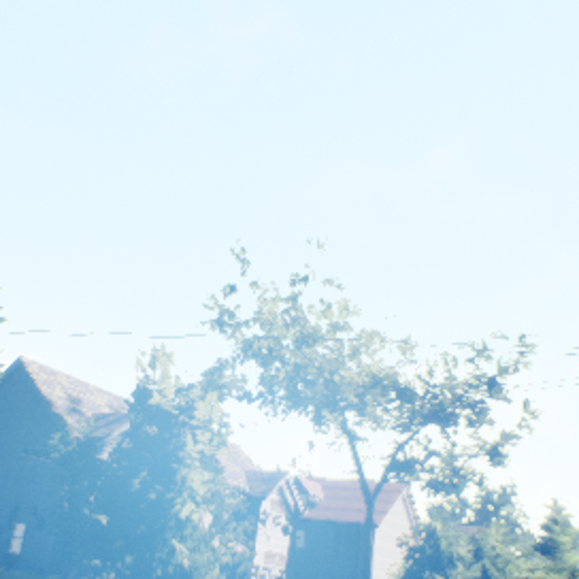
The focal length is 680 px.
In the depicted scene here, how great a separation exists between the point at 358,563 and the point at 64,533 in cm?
4438

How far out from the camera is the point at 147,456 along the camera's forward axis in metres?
12.3

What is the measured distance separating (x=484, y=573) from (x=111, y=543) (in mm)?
24244

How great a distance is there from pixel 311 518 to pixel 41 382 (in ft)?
93.9

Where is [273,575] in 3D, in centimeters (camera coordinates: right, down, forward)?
(-112, 1990, 4422)

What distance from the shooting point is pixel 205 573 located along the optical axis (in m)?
13.0

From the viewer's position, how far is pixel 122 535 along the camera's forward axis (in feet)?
38.3

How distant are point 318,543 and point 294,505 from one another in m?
9.22

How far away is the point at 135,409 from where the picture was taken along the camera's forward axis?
13565mm

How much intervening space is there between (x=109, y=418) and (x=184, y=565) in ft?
77.6

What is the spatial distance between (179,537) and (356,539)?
42.9 meters

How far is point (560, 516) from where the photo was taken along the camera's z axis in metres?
64.6

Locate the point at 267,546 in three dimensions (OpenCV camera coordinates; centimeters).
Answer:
(-152, 1738, 4331)

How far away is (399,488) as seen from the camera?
5683cm

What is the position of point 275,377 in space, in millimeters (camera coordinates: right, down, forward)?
(-876, 5500, 39513)

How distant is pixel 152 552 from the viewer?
1202 centimetres

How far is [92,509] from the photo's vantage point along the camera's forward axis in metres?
12.0

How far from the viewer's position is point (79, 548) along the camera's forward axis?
11230 mm
